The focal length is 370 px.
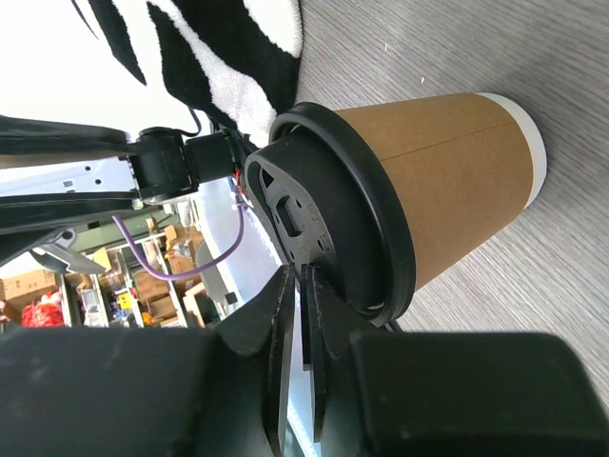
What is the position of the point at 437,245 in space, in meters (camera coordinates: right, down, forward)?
(0.042, 0.005, 0.120)

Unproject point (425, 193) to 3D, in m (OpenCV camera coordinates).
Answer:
(0.038, -0.011, 0.117)

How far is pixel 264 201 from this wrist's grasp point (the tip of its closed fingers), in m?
0.035

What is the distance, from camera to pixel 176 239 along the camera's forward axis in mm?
3955

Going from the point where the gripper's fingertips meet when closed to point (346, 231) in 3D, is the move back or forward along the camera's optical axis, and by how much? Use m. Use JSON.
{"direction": "back", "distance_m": 0.038}

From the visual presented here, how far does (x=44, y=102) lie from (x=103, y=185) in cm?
36.6

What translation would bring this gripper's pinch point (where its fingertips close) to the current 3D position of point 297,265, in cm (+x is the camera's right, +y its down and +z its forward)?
(-0.1, -0.2, 1.1)

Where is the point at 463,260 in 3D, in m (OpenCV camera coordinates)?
(0.091, 0.019, 0.215)

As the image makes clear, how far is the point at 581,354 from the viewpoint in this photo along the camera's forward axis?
6.60 inches

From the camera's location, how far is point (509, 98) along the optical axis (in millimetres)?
161

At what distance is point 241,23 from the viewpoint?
0.291 meters

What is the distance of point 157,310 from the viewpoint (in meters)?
3.784

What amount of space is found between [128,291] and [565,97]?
4.174 meters

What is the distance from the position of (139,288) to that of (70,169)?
3.809m

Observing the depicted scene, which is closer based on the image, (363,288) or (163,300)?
(363,288)

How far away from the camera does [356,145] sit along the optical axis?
11.3 cm

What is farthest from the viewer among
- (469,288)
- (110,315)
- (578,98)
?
(110,315)

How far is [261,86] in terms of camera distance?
0.322m

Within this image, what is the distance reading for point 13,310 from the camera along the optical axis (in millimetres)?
3601

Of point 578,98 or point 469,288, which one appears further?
point 469,288

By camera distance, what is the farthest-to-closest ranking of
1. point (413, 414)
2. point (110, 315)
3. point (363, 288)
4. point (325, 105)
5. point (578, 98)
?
point (110, 315) → point (325, 105) → point (578, 98) → point (363, 288) → point (413, 414)

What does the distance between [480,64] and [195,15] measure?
216 mm

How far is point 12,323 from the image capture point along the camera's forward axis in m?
3.628

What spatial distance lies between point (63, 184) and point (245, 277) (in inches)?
15.95

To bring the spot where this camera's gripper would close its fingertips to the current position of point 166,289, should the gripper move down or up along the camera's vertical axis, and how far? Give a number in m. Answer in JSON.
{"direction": "down", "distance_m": 0.629}

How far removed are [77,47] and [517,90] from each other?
68.5 cm
